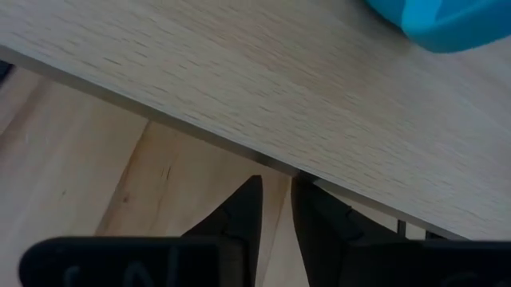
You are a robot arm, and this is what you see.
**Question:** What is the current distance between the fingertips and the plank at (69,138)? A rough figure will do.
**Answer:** roughly 7 inches

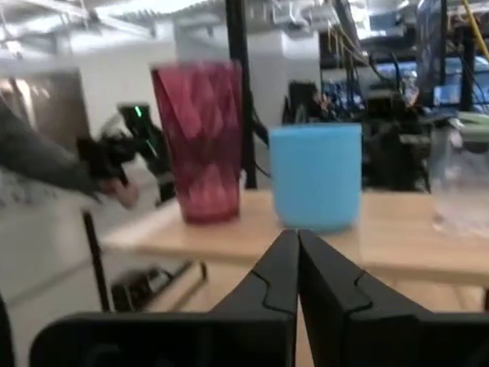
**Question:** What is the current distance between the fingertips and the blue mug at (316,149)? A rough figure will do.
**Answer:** roughly 6 inches

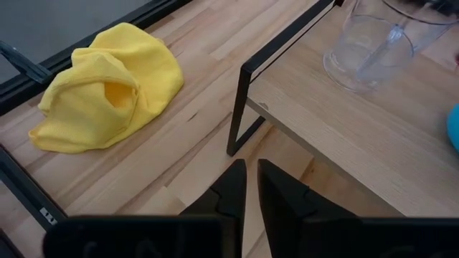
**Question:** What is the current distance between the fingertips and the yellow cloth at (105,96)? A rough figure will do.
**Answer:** roughly 10 inches

